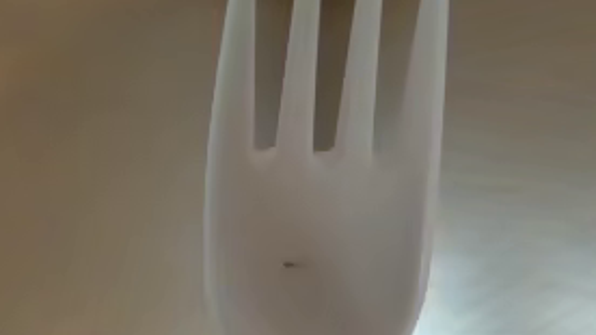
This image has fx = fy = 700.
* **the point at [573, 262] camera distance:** 18 cm.
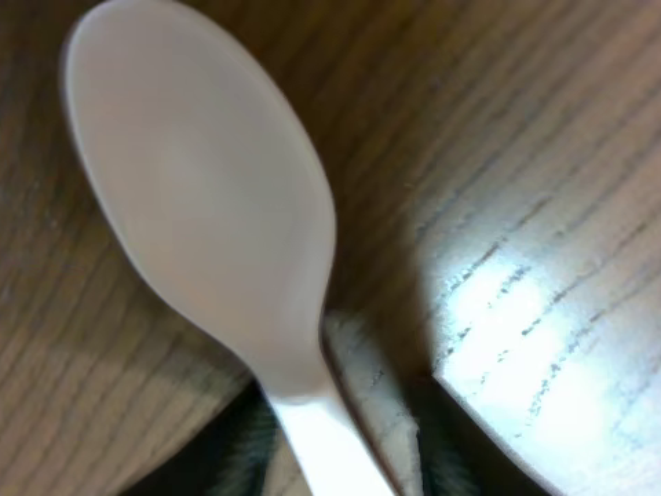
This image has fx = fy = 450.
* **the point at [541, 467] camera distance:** 10 cm.
